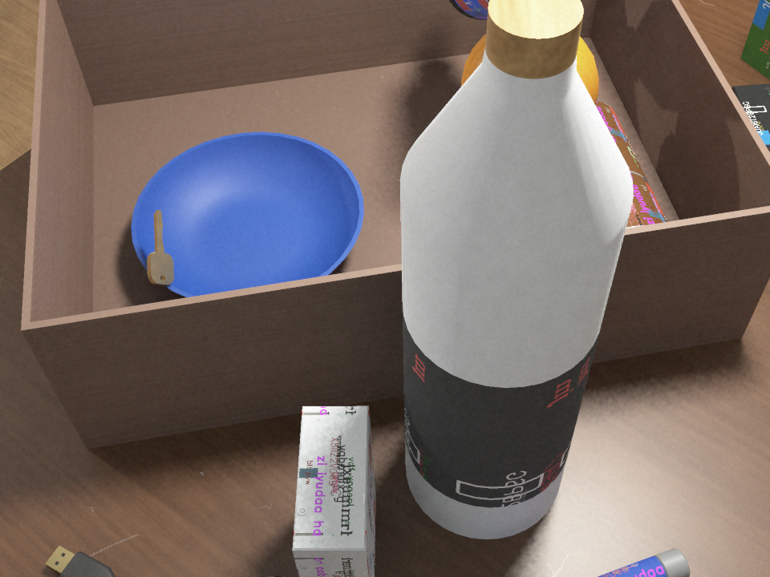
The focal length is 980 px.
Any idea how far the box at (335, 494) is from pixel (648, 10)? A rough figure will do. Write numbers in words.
four hundred five millimetres

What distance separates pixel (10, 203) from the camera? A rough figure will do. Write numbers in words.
six hundred ninety-one millimetres

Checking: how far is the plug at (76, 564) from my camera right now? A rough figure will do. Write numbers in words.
five hundred nineteen millimetres

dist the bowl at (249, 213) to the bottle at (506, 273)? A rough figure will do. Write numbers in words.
three hundred fifty-two millimetres

